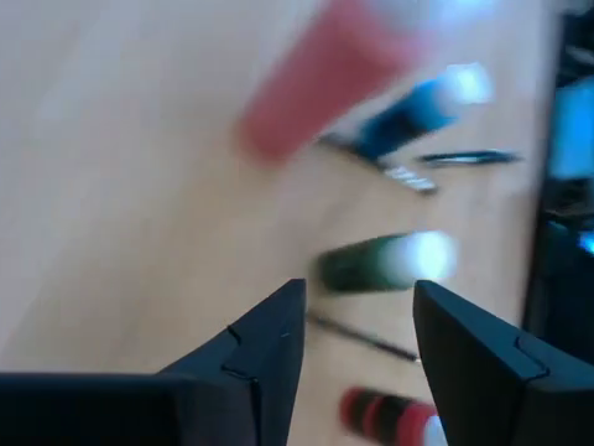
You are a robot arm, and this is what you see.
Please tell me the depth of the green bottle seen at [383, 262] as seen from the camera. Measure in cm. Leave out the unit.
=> 21.4
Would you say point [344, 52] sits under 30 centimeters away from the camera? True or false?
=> true
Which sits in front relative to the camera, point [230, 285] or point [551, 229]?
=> point [230, 285]
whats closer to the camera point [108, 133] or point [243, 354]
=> point [243, 354]
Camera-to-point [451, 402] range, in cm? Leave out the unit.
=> 8.0
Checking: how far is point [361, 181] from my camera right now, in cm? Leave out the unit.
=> 32.2
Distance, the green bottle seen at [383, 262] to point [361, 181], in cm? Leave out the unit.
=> 12.1
